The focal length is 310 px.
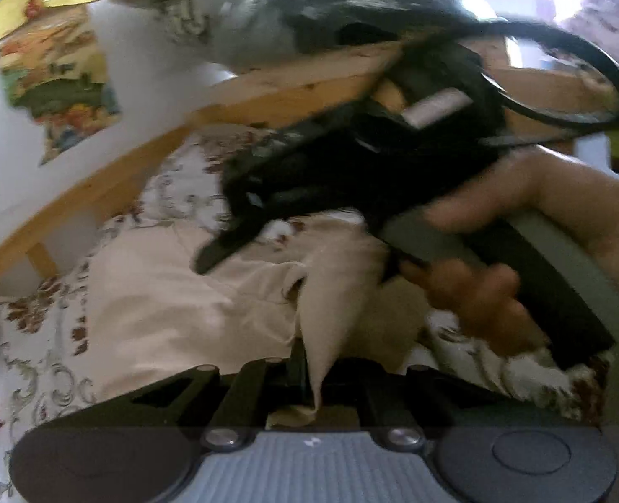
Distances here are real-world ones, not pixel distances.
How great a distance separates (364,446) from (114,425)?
0.057 meters

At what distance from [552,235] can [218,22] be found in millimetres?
602

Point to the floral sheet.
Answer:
(24, 357)

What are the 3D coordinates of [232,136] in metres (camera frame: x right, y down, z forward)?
(-0.160, -0.244, 0.609)

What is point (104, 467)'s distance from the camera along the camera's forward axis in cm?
3.9

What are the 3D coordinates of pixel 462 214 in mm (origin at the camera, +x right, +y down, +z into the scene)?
(61, -15, 114)

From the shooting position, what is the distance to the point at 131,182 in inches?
24.65

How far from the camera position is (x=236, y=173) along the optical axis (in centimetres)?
13.5

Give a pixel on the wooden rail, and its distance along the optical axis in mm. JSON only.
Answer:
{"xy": [100, 181], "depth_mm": 571}

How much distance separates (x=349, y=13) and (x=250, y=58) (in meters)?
0.229

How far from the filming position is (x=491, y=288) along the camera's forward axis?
106 mm

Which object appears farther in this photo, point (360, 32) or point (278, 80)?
point (278, 80)

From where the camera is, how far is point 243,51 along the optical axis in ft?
1.615

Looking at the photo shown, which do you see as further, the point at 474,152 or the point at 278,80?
the point at 278,80

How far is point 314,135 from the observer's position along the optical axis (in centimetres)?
12.6

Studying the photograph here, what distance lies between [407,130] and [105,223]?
0.693 meters

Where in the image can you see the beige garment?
(176, 308)

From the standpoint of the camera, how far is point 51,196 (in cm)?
52.6

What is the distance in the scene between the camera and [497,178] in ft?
0.356

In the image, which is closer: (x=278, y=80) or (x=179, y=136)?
(x=278, y=80)
